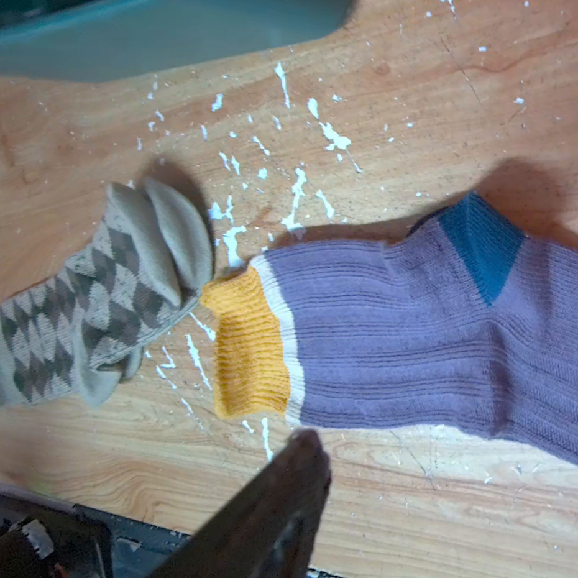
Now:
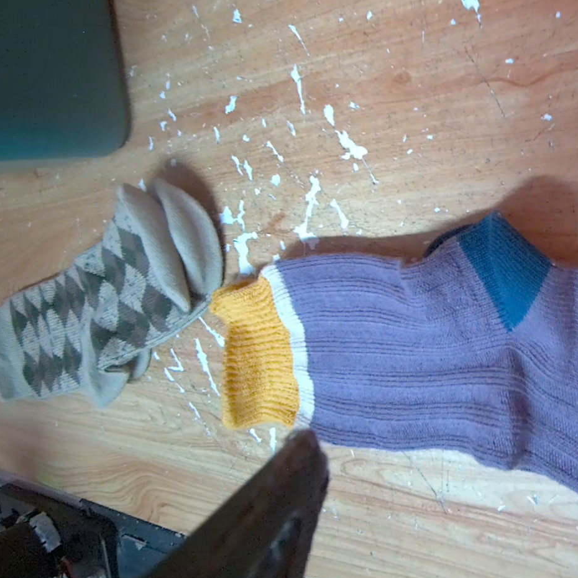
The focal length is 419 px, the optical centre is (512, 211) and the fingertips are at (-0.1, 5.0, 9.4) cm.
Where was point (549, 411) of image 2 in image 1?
[529, 380]
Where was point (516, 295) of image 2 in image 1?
[493, 269]
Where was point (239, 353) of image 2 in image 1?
[230, 344]
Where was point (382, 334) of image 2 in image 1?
[369, 316]
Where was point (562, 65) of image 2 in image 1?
[531, 51]
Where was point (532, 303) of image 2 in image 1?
[508, 275]
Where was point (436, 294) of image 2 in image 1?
[418, 272]
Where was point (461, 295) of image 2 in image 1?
[442, 273]
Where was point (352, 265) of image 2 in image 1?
[338, 251]
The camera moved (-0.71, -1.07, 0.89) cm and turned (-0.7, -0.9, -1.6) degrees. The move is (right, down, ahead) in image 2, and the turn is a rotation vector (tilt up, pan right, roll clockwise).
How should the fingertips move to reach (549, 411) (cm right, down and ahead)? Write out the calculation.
Match in image 1: (529, 380)
Lens distortion: small
With the camera's turn undone = (529, 380) rotated by (0.7, 0.9, 1.6) degrees = (531, 375)
Parallax in y = 375 - 411 = -36 px
Pixels from centre = 375 - 211 = 164 px
Depth = (focal length * move down - pixels from centre * move ahead) / parallax = (419 * (-1.07) - 164 * 0.89) / (-36) = (-448.33 - 145.96) / (-36) = -594.29 / (-36) = 16.5 cm
Right of the camera: about 1.5 cm
Down from the camera: about 7.4 cm
From the fingertips = (right, down, depth) - fingertips = (1.5, 7.4, 16.5) - (-0.1, 5.0, 9.4) = (1.6, 2.4, 7.1) cm
Between the fingers? no
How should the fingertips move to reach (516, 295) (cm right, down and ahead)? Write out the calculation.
Match in image 1: (493, 269)
Lens distortion: small
With the camera's turn undone = (493, 269) rotated by (0.7, 0.9, 1.6) degrees = (498, 263)
Parallax in y = 263 - 295 = -32 px
Pixels from centre = 263 - 211 = 52 px
Depth = (focal length * move down - pixels from centre * move ahead) / parallax = (419 * (-1.07) - 52 * 0.89) / (-32) = (-448.33 - 46.28) / (-32) = -494.61 / (-32) = 15.5 cm
Right of the camera: about 0.1 cm
Down from the camera: about 2.9 cm
From the fingertips = (right, down, depth) - fingertips = (0.1, 2.9, 15.5) - (-0.1, 5.0, 9.4) = (0.2, -2.1, 6.1) cm
Between the fingers? no
